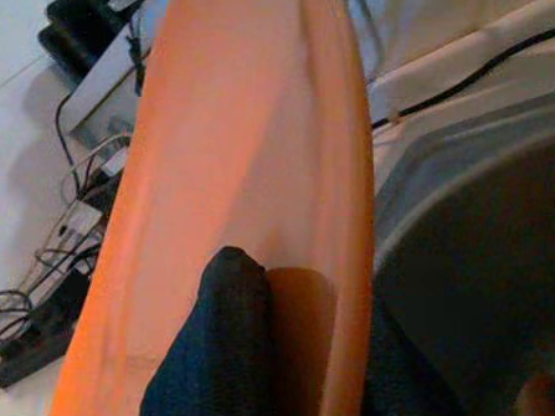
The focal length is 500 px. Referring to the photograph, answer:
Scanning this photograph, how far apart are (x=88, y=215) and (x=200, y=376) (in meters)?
0.730

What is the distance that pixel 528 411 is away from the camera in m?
0.344

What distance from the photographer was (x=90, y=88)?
2.493ft

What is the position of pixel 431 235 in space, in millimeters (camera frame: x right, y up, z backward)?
(102, -19, -337)

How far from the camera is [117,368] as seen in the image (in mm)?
194

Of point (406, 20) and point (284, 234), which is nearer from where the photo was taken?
point (284, 234)

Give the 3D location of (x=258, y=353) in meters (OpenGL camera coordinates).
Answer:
(-0.003, -0.019, -0.065)

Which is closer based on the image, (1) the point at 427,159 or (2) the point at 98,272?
(2) the point at 98,272

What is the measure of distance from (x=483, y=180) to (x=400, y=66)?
16.0 cm

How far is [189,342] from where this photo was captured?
6.7 cm

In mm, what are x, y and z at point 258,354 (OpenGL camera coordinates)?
(-3, -19, -64)

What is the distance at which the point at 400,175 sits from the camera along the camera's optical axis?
0.386 metres

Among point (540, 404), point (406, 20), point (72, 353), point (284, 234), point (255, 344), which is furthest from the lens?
point (406, 20)

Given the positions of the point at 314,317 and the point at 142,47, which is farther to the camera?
the point at 142,47

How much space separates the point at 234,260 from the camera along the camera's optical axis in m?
0.087

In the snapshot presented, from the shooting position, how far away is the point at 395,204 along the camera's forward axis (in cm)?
36.3

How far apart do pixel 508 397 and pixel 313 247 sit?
333mm

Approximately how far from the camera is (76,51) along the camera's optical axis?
0.752 m

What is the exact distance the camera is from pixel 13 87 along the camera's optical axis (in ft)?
2.702

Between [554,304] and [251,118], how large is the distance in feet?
0.995

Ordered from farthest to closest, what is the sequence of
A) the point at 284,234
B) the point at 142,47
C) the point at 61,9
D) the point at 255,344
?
1. the point at 61,9
2. the point at 142,47
3. the point at 284,234
4. the point at 255,344

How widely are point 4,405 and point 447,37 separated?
645 mm

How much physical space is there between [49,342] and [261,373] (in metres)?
0.613
